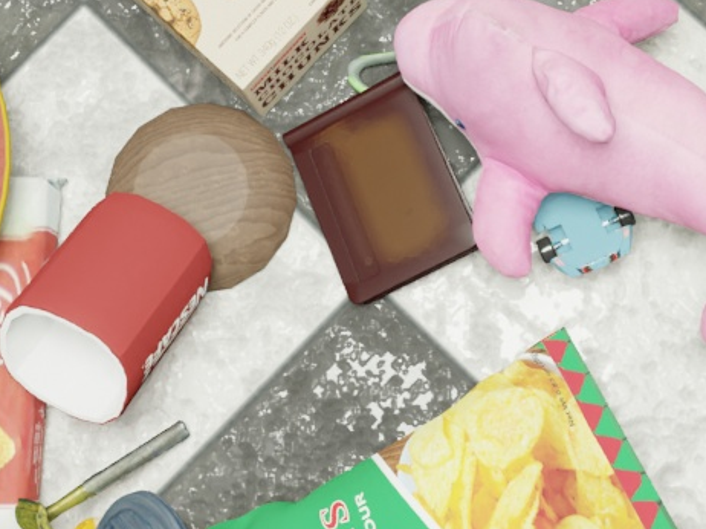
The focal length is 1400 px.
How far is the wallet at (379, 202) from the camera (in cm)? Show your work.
Edge pixels: (342, 102), (420, 277)
True size ~ 11.2 cm
Apparent size = sqrt((420 - 342)**2 + (277 - 102)**2) = 192 px
Distance = focal length * true size / apparent size = 1400 * 11.2 / 192 = 81.7 cm
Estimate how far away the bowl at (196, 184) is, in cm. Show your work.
Edge pixels: (141, 126), (275, 254)
True size ~ 11.1 cm
Apparent size = sqrt((275 - 141)**2 + (254 - 126)**2) = 185 px
Distance = focal length * true size / apparent size = 1400 * 11.1 / 185 = 84.0 cm
